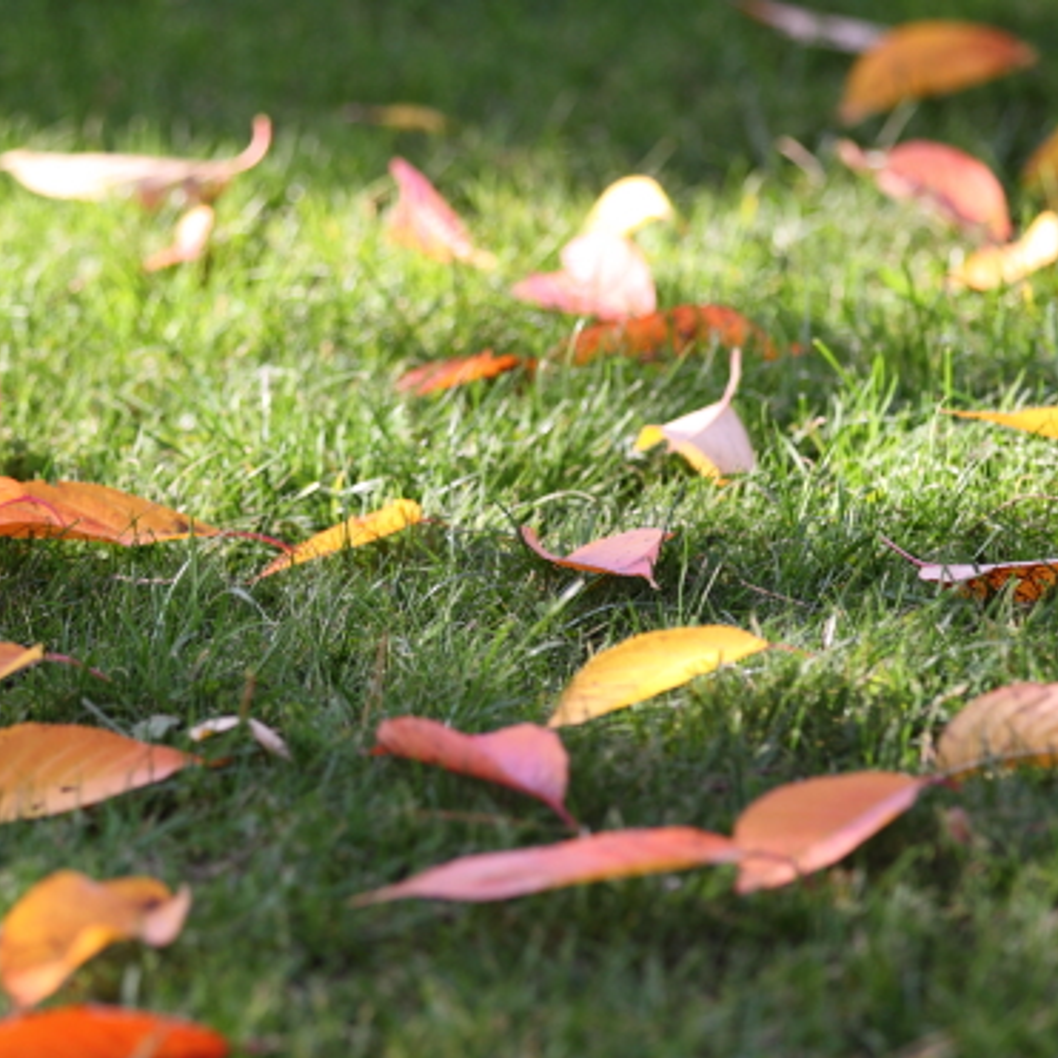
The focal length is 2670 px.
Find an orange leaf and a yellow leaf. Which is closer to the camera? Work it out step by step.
Orange leaf: pixel (563, 865), depth: about 72.6 cm
Yellow leaf: pixel (648, 668), depth: about 82.2 cm
Comparison: 72.6 < 82.2
Closer: orange leaf
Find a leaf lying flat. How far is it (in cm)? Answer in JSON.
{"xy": [41, 774], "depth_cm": 79.8}
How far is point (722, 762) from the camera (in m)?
0.81
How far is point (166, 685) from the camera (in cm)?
85.1
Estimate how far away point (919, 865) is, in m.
0.76
